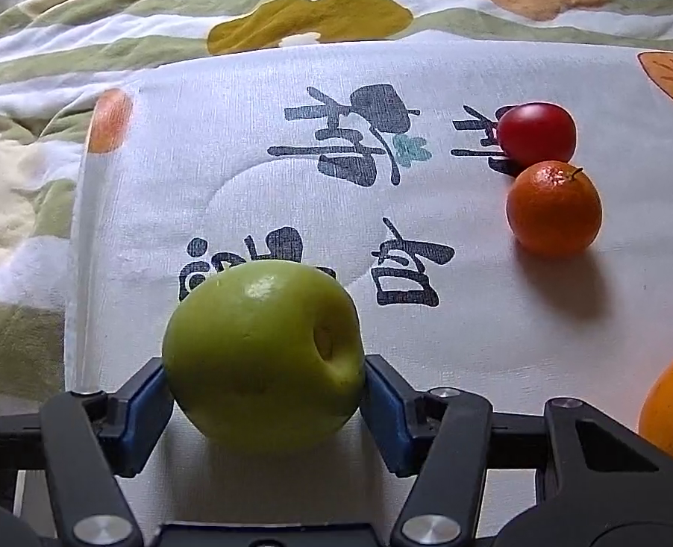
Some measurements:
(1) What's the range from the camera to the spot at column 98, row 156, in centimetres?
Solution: About 22.1 centimetres
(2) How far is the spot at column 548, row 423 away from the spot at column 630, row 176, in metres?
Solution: About 0.181 metres
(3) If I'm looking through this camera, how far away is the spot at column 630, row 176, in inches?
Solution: About 9.1 inches
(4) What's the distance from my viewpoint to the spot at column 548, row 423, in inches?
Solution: About 3.8 inches
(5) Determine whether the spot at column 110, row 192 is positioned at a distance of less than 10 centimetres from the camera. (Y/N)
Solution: N
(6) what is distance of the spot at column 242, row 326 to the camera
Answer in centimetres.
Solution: About 12.0 centimetres
